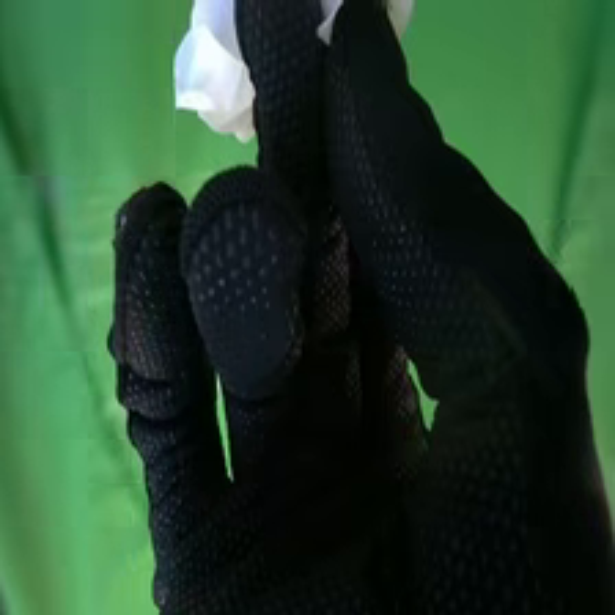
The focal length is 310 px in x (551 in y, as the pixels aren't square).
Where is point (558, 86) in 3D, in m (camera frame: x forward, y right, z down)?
(0.760, 0.614, -0.304)

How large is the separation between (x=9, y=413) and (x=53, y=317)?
0.507 feet

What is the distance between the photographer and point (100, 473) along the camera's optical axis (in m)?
0.715

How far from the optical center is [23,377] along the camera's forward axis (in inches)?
25.56

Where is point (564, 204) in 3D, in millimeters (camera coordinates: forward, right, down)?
(822, 678, -152)

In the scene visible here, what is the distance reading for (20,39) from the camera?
0.565m

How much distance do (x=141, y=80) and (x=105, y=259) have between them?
8.71 inches

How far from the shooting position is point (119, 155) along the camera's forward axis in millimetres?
625

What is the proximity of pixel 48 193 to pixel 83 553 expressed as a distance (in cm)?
47.9

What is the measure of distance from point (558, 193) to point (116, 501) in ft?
3.951

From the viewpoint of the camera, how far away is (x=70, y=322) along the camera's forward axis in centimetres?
64.9

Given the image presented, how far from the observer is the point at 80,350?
66.3 centimetres

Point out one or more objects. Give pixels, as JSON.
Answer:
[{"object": "white flower", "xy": [215, 72]}]

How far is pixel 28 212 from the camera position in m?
0.605

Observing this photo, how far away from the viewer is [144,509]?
2.473ft
